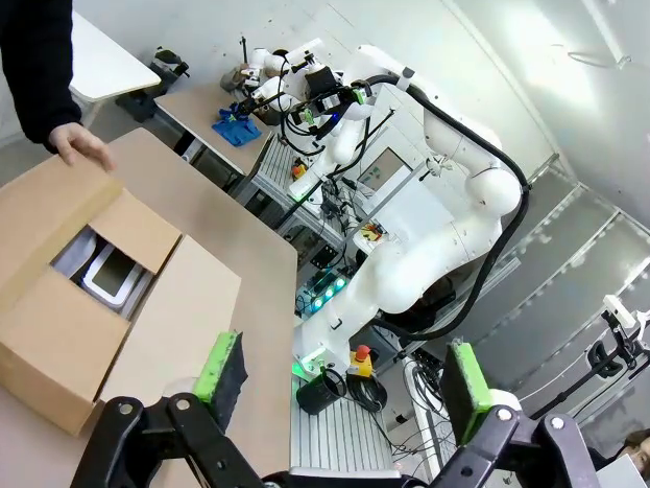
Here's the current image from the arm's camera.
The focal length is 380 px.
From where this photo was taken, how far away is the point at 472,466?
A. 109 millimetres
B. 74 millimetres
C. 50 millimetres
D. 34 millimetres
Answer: B
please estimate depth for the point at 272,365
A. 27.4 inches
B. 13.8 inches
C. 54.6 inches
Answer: A
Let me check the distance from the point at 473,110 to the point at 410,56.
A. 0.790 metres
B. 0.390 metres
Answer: A
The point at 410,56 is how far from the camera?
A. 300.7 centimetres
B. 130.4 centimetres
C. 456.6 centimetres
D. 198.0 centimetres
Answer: A
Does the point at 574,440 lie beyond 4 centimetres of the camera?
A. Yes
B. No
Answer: A
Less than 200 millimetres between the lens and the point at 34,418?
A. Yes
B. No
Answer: B
